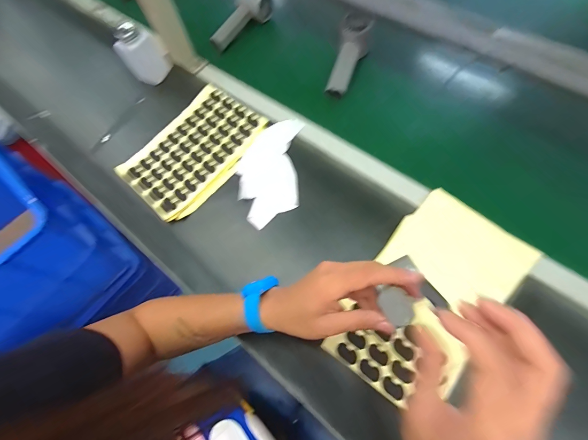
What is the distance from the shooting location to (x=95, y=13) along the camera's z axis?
28.07 inches

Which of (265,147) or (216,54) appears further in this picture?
(216,54)

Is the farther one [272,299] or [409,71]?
[409,71]

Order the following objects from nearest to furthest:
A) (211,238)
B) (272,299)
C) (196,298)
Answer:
(272,299)
(196,298)
(211,238)

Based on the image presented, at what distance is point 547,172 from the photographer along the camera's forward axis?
0.651 meters

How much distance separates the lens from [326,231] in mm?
461

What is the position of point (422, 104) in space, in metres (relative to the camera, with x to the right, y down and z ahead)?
(0.279, -0.252, 0.648)

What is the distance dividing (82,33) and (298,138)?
35.18 inches

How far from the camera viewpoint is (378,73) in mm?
605

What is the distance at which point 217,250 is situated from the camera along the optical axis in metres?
0.466

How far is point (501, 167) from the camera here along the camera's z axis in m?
0.687

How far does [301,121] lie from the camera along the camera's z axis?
0.512m

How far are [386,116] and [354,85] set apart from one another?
0.111 metres

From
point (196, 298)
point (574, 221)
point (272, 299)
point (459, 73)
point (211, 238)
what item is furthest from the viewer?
point (574, 221)

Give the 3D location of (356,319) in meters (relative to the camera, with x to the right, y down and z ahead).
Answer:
(0.055, 0.088, 0.263)

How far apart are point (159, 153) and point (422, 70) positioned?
533 mm

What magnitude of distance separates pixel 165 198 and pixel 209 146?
0.116 m

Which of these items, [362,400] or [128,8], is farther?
[128,8]

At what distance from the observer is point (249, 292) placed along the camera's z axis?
0.321 metres

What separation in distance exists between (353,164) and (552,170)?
492mm

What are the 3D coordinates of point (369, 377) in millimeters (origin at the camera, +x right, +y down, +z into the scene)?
(93, 195, 367)

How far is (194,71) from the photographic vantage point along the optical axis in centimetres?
59.2

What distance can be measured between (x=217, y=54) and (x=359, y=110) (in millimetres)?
322
